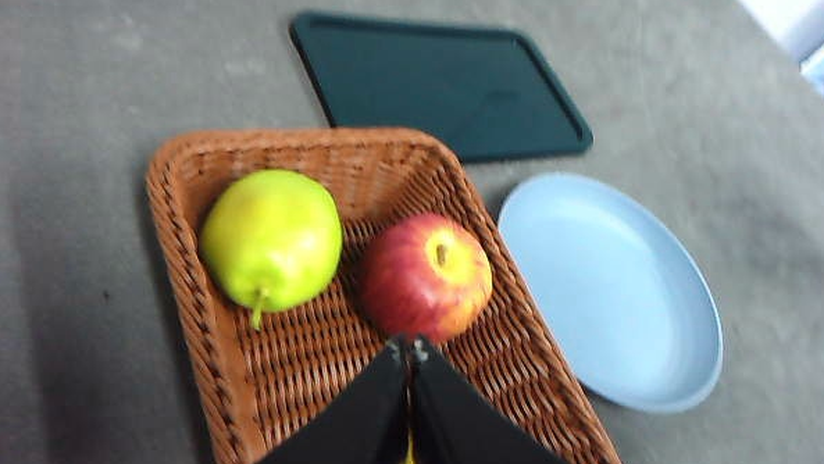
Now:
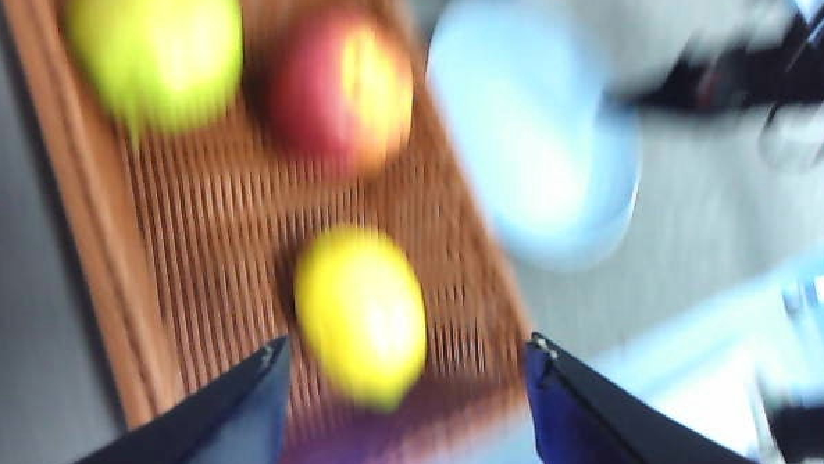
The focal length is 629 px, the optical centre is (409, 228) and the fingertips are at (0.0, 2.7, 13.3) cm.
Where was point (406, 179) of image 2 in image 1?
[490, 341]
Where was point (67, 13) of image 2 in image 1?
[203, 231]
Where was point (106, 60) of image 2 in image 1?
[233, 265]
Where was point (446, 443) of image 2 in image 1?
out of view
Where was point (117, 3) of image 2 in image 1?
[242, 220]
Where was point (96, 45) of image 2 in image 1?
[225, 251]
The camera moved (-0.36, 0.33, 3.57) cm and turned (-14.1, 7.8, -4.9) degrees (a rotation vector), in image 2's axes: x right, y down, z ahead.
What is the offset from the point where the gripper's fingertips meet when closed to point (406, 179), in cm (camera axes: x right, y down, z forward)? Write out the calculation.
In image 1: (490, 341)
Lens distortion: small
Corrected for the turn = (490, 341) rotated by (14.1, -7.8, 4.9) degrees = (400, 187)
Parallax in y = 187 − 179 = 8 px, too small to triangulate
Estimated depth ≈ 35.5 cm
Right of the camera = (x − centre x) × depth ÷ focal length = (406 − 409) × 35.5 ÷ 629 = -0.2 cm
Down from the camera = (y − centre y) × depth ÷ focal length = (179 − 228) × 35.5 ÷ 629 = -2.8 cm
From the fingertips = (right, down, depth) − fingertips = (-0.2, -2.8, 35.5) − (0.0, 2.7, 13.3) = (-0.2, -5.5, 22.2) cm
Between the fingers? no
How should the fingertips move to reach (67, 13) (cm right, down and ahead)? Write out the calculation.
In image 1: (203, 231)
Lens distortion: small
Corrected for the turn = (203, 231) rotated by (14.1, -7.8, 4.9) degrees = (101, 45)
Parallax in x = 101 − 67 = 34 px
Pixels from centre = 101 − 409 = -308 px
Depth = (focal length × move right − pixels from centre × move ahead) ÷ parallax = (629 × (-0.36) − (-308) × 3.57) ÷ 34 = (-226.44 − (-1099.56)) ÷ 34 = 873.12 ÷ 34 = 25.7 cm
Right of the camera ≈ -13.8 cm
Down from the camera ≈ -8.7 cm
From the fingertips = (right, down, depth) − fingertips = (-13.8, -8.7, 25.7) − (0.0, 2.7, 13.3) = (-13.8, -11.4, 12.4) cm
Between the fingers? no
